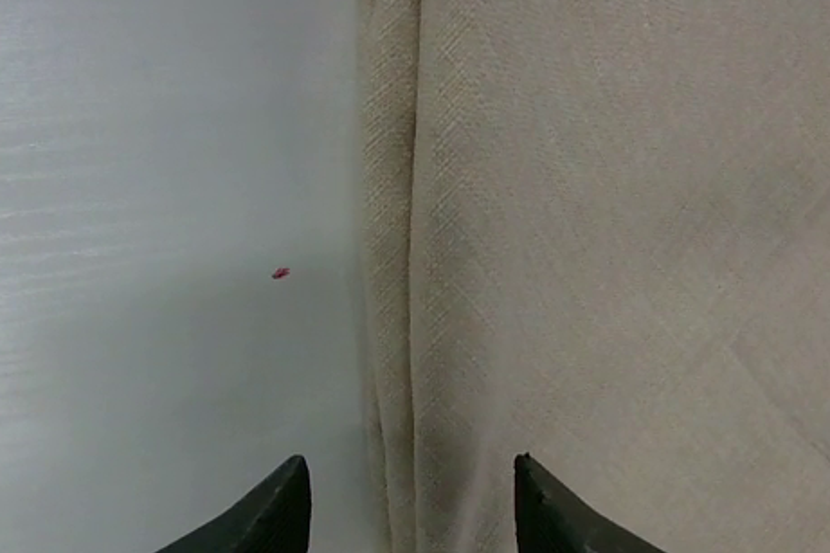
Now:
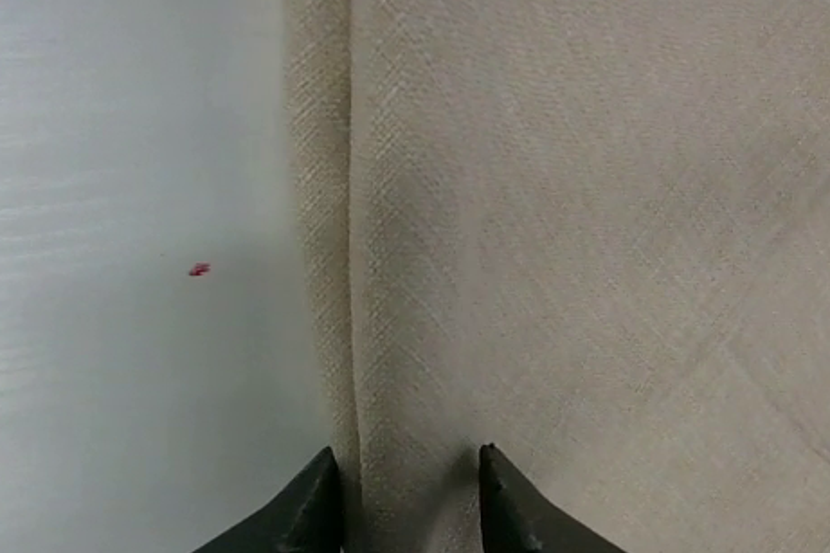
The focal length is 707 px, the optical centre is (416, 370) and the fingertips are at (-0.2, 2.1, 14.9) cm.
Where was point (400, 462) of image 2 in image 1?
[448, 435]
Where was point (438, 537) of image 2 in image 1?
[477, 505]
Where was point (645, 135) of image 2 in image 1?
[663, 161]
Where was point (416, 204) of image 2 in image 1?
[468, 217]
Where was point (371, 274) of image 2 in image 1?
[428, 275]
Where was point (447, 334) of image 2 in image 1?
[492, 328]
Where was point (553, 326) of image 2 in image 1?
[584, 327]
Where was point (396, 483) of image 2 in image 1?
[444, 454]
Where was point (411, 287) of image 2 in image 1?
[461, 286]
